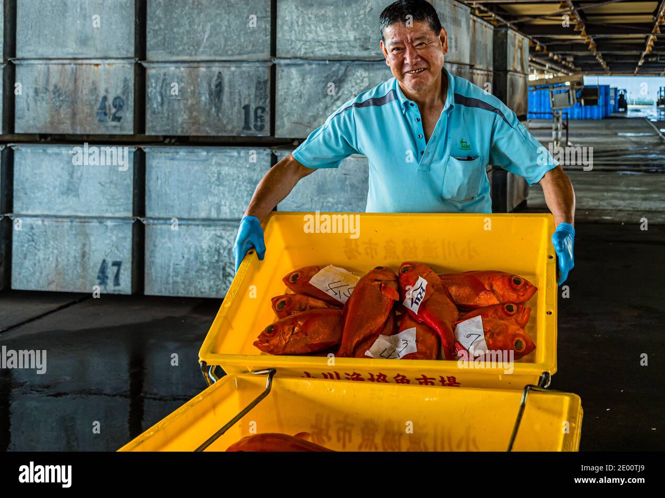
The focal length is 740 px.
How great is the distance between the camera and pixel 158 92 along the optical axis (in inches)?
243

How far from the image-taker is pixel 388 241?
2.85m

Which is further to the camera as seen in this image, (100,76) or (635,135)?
(635,135)

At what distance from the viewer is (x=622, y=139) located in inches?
940

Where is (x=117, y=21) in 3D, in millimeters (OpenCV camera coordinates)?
(-1778, -1879, 6115)

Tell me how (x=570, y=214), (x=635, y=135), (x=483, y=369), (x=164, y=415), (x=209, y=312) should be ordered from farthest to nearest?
(x=635, y=135)
(x=209, y=312)
(x=164, y=415)
(x=570, y=214)
(x=483, y=369)

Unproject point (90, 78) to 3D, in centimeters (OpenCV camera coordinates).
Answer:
(-203, -143, 623)

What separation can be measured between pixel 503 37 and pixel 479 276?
26.1 ft

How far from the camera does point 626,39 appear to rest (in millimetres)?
27730

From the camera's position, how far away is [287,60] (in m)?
5.90

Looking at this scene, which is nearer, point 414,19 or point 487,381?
point 487,381

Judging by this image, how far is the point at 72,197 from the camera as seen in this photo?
6334mm

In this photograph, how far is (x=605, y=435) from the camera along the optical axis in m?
3.67

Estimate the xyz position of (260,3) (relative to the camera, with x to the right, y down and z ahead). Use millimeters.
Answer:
(-573, -1957, 5898)

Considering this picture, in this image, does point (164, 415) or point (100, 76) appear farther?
point (100, 76)

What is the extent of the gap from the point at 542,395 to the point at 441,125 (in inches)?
50.5

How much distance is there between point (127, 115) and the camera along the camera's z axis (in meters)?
6.18

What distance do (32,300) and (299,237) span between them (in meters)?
4.15

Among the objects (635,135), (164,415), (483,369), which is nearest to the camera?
(483,369)

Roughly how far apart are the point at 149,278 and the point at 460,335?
446 centimetres

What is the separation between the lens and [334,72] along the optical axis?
581cm

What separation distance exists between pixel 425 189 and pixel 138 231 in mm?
3890

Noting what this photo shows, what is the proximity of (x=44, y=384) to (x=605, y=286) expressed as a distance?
479 centimetres
